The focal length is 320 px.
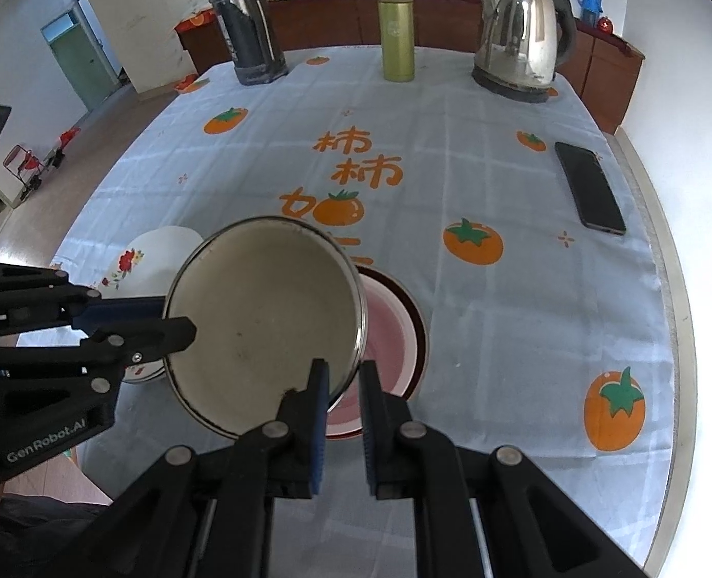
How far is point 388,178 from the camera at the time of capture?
356 millimetres

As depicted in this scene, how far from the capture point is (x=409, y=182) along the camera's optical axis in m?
0.35

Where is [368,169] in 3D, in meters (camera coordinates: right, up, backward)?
(0.016, 0.147, -0.368)

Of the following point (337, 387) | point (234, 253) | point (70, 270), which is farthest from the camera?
point (70, 270)

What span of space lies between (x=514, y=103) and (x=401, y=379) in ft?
1.70

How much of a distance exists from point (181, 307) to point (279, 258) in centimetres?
6.0

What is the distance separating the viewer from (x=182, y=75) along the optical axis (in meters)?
2.53

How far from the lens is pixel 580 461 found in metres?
0.19

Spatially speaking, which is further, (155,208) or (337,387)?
(155,208)

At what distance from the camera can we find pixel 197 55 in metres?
1.94

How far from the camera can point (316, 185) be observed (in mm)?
364

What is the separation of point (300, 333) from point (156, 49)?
13.134ft

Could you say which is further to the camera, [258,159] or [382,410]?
[258,159]

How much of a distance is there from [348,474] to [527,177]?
385 mm

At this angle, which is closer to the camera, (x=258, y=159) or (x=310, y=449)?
(x=310, y=449)

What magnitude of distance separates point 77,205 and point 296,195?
3021 mm

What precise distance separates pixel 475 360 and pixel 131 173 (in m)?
0.65

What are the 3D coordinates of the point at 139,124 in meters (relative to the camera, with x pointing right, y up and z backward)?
(-2.309, 1.799, -2.451)

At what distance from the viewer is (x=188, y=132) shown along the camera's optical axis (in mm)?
493

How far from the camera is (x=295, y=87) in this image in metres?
0.51

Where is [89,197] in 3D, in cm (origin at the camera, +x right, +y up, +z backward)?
(-238.9, 84.0, -197.4)

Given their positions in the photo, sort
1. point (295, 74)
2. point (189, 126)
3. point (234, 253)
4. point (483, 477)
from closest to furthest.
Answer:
point (483, 477), point (234, 253), point (189, 126), point (295, 74)

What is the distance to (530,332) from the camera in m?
0.25
